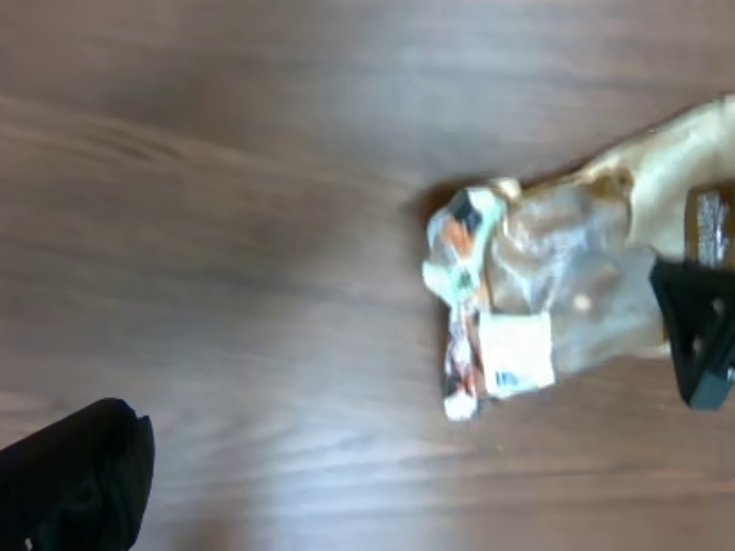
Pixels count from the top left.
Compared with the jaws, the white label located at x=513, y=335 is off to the right.
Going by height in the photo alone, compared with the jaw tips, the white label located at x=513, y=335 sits higher.
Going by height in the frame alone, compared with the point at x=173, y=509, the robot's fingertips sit higher.
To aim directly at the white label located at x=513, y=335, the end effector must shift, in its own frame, down.
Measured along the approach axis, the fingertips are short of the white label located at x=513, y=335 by 19.5 cm.
